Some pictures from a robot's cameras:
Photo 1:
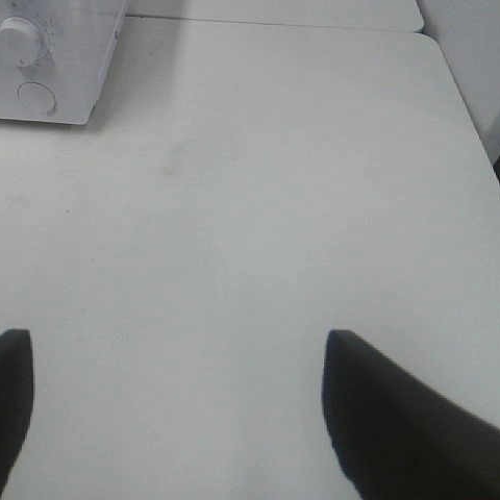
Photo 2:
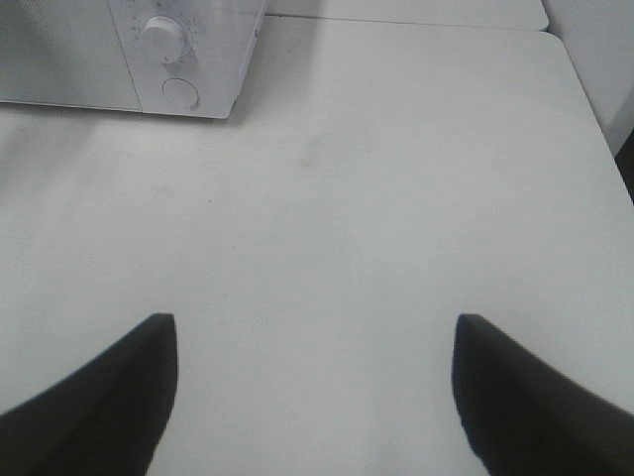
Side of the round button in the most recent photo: left.
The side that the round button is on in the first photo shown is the left.
